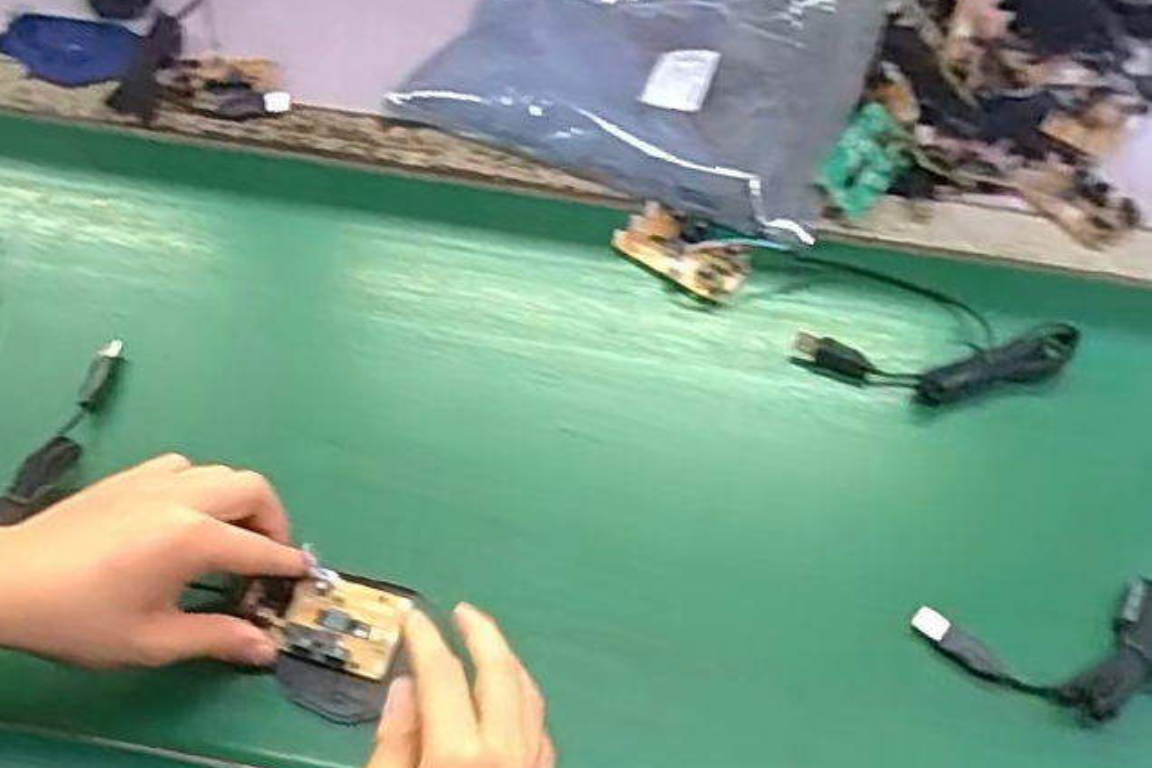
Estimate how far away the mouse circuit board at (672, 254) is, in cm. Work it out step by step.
Opposite edges: (617, 228), (738, 290)
Real size ≈ 8.4 cm
Size in the image = √((738 - 617)² + (290 - 228)²) = 136 px
Focal length ≈ 1020 px
Depth = focal length · real size / size in the image = 1020 · 8.4 / 136 = 63.0 cm
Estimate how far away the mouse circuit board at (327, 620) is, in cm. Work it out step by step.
Opposite edges: (241, 595), (400, 639)
Real size ≈ 8.2 cm
Size in the image = √((400 - 241)² + (639 - 595)²) = 165 px
Depth = focal length · real size / size in the image = 1020 · 8.2 / 165 = 50.7 cm
